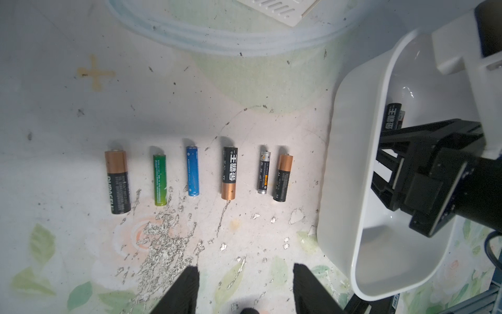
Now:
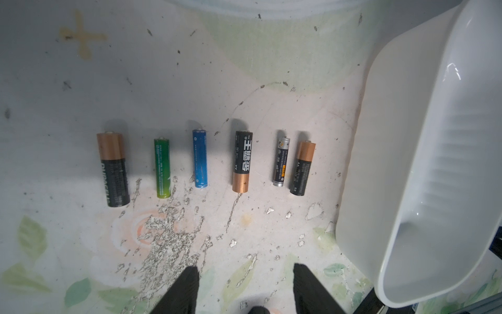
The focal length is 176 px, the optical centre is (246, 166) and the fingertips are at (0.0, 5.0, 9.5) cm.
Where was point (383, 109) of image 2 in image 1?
[346, 126]
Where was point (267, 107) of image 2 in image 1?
[250, 126]
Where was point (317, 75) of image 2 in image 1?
[291, 99]
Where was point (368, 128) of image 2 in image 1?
[337, 143]
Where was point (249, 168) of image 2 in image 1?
[236, 178]
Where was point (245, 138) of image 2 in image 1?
[231, 153]
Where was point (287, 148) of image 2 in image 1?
[268, 160]
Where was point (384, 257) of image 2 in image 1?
[353, 255]
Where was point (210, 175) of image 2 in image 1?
[202, 185]
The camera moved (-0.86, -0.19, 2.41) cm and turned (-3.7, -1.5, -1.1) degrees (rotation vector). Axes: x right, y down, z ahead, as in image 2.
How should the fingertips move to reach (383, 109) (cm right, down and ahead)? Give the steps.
Same point in image 1: (346, 126)
Lens distortion: small
Corrected for the turn = (346, 126) rotated by (3.7, 1.5, 1.1) degrees = (355, 115)
Disparity in x = 355 - 383 = -28 px
Pixels from centre = 355 - 246 = 109 px
Depth = (focal length × move right - pixels from centre × move ahead) / disparity = (176 × (-0.86) - 109 × 2.41) / (-28) = (-151.36 - 262.69) / (-28) = -414.05 / (-28) = 14.8 cm
Right of the camera ≈ 11.6 cm
Down from the camera ≈ -4.6 cm
From the fingertips = (right, down, depth) - fingertips = (11.6, -4.6, 14.8) - (0.0, 5.0, 9.5) = (11.6, -9.6, 5.3) cm
Between the fingers? no
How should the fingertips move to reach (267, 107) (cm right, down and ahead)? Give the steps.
Same point in image 1: (250, 126)
Lens distortion: small
Corrected for the turn = (250, 126) rotated by (3.7, 1.5, 1.1) degrees = (256, 114)
Disparity in x = 256 - 267 = -11 px
Pixels from centre = 256 - 246 = 10 px
Depth = (focal length × move right - pixels from centre × move ahead) / disparity = (176 × (-0.86) - 10 × 2.41) / (-11) = (-151.36 - 24.1) / (-11) = -175.46 / (-11) = 16.0 cm
Right of the camera ≈ 2.0 cm
Down from the camera ≈ -5.0 cm
From the fingertips = (right, down, depth) - fingertips = (2.0, -5.0, 16.0) - (0.0, 5.0, 9.5) = (2.0, -10.0, 6.5) cm
Between the fingers? no
